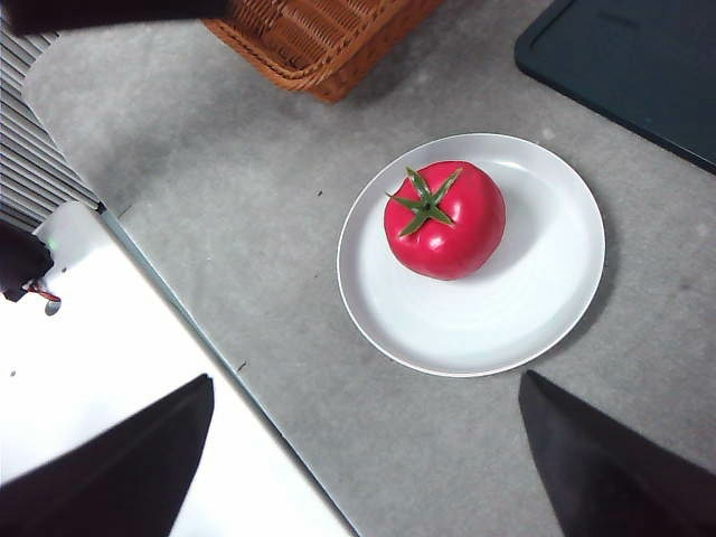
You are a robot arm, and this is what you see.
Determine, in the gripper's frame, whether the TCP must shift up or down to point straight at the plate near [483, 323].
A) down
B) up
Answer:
A)
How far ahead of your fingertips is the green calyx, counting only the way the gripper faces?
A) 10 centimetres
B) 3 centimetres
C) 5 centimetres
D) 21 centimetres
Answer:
D)
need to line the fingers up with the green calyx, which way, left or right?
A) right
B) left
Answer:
A)
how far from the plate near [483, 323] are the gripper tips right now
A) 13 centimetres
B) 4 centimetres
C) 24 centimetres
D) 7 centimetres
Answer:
C)
